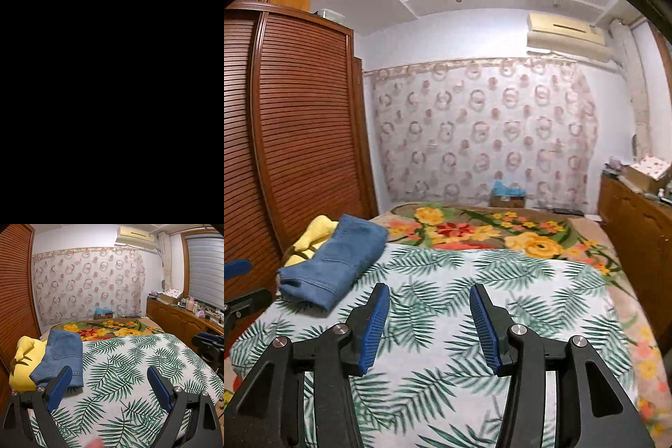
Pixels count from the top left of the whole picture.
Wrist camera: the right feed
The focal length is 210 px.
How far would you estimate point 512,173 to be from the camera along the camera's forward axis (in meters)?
1.982

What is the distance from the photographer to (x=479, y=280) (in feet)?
1.336

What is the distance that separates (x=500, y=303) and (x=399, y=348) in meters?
0.183

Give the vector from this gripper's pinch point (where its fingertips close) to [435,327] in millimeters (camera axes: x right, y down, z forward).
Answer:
(-6, 116, 177)

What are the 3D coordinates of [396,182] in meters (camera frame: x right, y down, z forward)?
(-0.560, -0.458, 2.264)

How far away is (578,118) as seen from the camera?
5.128 feet

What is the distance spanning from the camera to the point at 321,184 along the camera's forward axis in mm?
943

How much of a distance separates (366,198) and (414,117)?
1103 millimetres

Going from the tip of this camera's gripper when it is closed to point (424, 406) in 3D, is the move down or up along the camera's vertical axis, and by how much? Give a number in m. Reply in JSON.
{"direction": "down", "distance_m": 0.171}

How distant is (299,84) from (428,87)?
1.388 m

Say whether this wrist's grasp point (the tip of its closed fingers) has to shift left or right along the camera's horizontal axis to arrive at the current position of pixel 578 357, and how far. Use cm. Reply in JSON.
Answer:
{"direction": "right", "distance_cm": 6.2}

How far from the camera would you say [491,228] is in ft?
3.986

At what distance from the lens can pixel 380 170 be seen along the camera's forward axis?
2.236 metres

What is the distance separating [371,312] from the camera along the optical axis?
0.289 feet

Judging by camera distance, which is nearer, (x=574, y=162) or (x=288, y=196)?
(x=288, y=196)

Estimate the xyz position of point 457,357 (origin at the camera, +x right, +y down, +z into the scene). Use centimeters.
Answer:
(1.6, 18.2, 25.3)

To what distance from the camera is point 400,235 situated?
1129 millimetres

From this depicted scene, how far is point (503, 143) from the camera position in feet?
6.196

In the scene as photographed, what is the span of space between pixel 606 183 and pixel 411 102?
6.767 ft

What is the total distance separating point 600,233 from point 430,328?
4.216 ft

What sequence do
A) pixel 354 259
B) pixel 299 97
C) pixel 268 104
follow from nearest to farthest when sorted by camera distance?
pixel 354 259
pixel 268 104
pixel 299 97

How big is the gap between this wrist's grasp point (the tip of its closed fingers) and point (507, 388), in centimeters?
19.7

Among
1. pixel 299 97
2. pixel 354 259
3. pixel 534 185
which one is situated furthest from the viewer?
pixel 534 185

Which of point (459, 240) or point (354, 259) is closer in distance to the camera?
point (354, 259)

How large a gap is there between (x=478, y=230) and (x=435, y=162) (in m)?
1.144

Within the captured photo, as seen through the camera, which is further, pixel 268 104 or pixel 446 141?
pixel 446 141

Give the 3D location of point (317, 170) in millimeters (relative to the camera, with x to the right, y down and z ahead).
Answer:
(-644, -279, 901)
